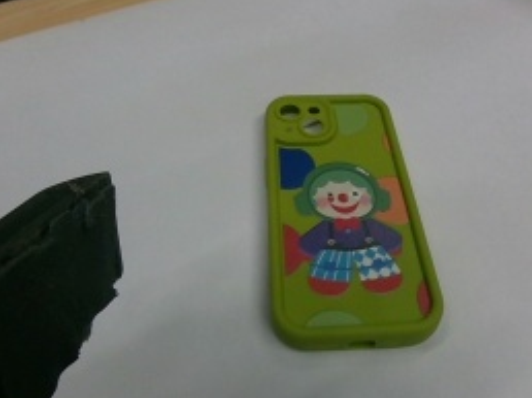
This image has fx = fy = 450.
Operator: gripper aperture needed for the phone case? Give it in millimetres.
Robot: Edge to edge, the phone case spans 74 millimeters.
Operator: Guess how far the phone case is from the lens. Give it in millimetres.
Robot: From the lens, the phone case is about 202 millimeters away.
